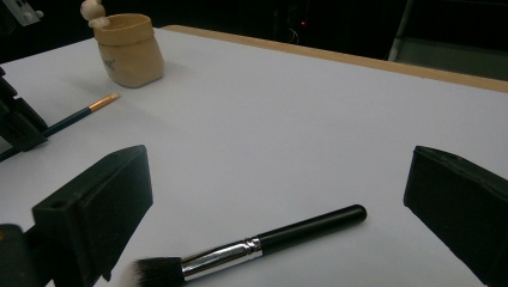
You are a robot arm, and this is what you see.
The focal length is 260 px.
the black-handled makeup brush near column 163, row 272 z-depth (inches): 5
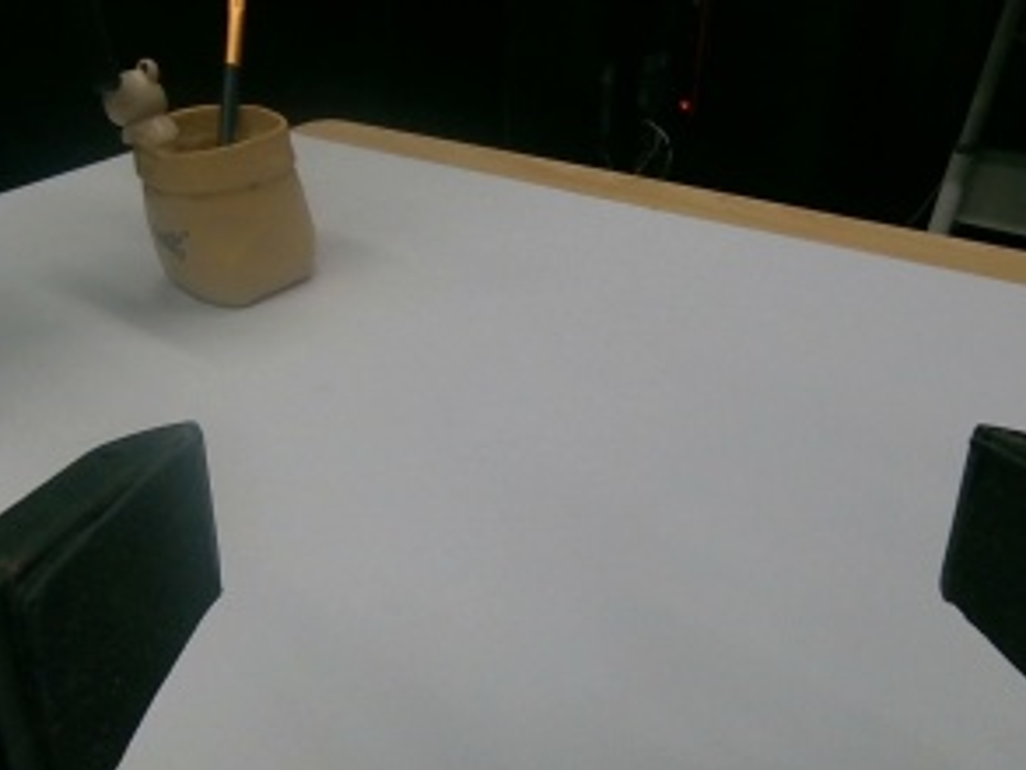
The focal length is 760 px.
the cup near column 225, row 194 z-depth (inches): 13
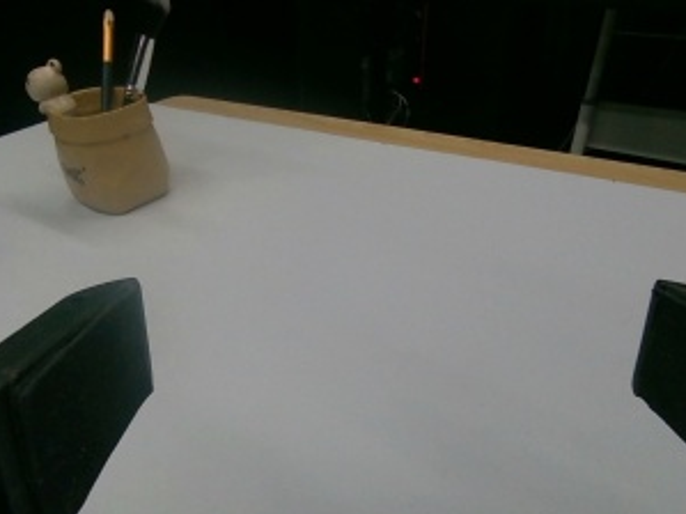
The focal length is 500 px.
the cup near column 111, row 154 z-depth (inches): 14
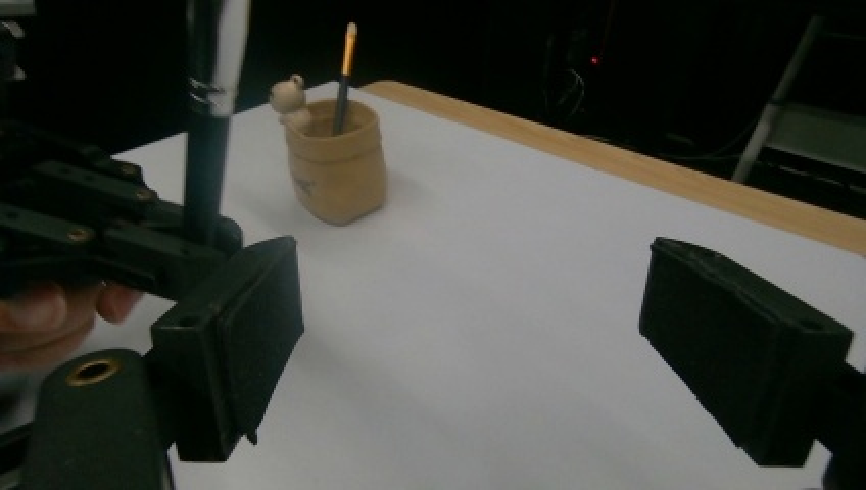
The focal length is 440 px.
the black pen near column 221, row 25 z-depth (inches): 4
